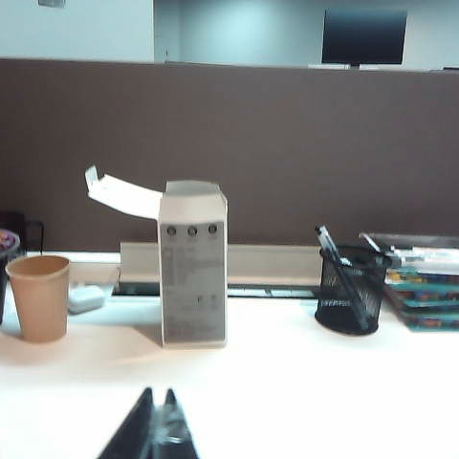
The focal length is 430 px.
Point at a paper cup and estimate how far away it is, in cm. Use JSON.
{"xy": [39, 295], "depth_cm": 50.9}
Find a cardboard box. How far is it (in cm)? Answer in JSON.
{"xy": [192, 262], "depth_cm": 49.5}
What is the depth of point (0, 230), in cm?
57.4
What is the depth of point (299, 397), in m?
0.45
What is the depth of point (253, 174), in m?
0.73
